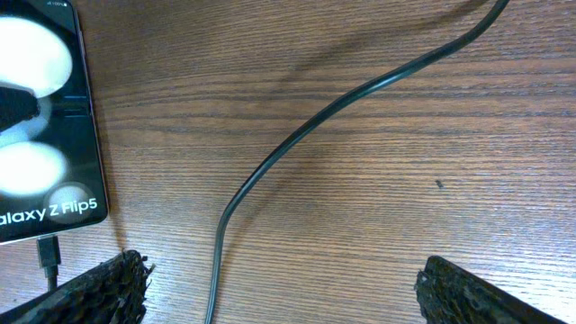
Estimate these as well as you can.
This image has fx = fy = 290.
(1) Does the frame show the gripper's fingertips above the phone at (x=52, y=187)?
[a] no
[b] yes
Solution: a
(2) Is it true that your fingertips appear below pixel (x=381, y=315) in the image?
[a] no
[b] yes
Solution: a
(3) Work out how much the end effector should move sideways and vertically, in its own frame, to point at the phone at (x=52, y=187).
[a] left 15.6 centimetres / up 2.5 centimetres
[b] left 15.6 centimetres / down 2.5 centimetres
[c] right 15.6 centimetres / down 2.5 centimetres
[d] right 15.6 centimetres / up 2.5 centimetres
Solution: b
